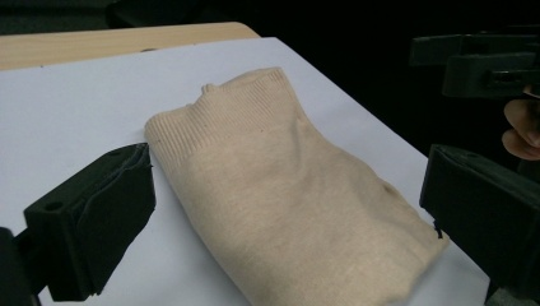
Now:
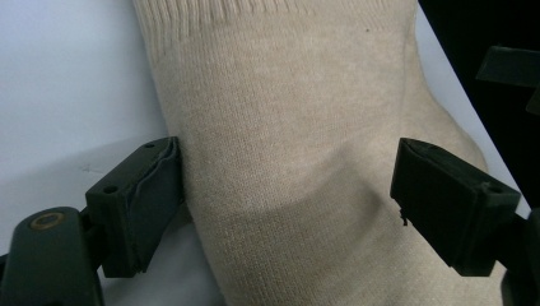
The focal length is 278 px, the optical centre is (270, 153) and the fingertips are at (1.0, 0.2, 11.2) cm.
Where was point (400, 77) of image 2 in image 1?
[288, 144]
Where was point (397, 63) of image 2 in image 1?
[286, 138]
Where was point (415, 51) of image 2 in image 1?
[309, 123]
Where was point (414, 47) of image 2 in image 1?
[307, 122]
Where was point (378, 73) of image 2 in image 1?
[270, 148]
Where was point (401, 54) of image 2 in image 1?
[288, 132]
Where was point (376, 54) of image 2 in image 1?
[269, 139]
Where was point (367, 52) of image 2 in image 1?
[262, 141]
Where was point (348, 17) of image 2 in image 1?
[248, 129]
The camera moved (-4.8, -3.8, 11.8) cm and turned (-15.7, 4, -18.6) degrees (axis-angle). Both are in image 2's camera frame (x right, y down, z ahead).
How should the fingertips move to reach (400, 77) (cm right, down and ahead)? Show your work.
In image 1: (288, 144)
Lens distortion: small
Without the rotation = (288, 144) rotated by (15.7, -4, 18.6) degrees = (284, 70)
Shift in x = 284 - 400 = -116 px
Pixels from centre = 284 - 270 = 14 px
Depth = (focal length · move right - pixels from centre · move ahead) / shift = (278 · (-4.8) - 14 · 11.8) / (-116) = (-1334.4 - 165.2) / (-116) = -1499.6 / (-116) = 12.9 cm
Right of the camera = (x - centre x) · depth / focal length = (400 - 270) · 12.9 / 278 = 6.0 cm
Down from the camera = (y - centre y) · depth / focal length = (77 - 153) · 12.9 / 278 = -3.5 cm
From the fingertips = (right, down, depth) - fingertips = (6.0, -3.5, 12.9) - (1.0, 0.2, 11.2) = (5.0, -3.7, 1.7) cm
Would the fingertips close on that exact spot? no
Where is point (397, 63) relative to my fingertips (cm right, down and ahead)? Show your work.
In image 1: (286, 138)
Lens distortion: small
Without the rotation = (286, 138) rotated by (15.7, -4, 18.6) degrees = (284, 63)
Shift in x = 284 - 397 = -113 px
Pixels from centre = 284 - 270 = 14 px
Depth = (focal length · move right - pixels from centre · move ahead) / shift = (278 · (-4.8) - 14 · 11.8) / (-113) = (-1334.4 - 165.2) / (-113) = -1499.6 / (-113) = 13.3 cm
Right of the camera ≈ 6.2 cm
Down from the camera ≈ -4.4 cm
From the fingertips = (right, down, depth) - fingertips = (6.2, -4.4, 13.3) - (1.0, 0.2, 11.2) = (5.2, -4.6, 2.1) cm
Would the fingertips close on that exact spot? no
